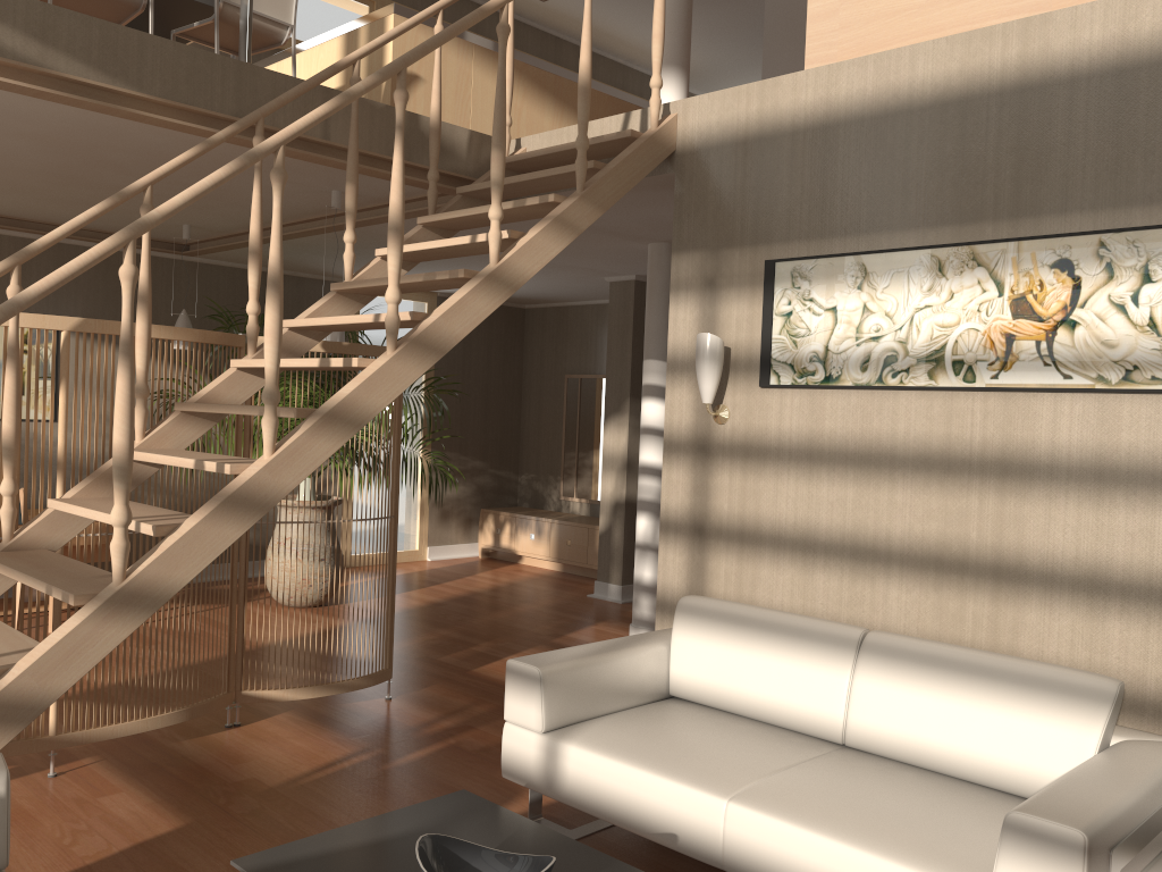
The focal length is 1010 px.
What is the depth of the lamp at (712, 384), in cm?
396.9
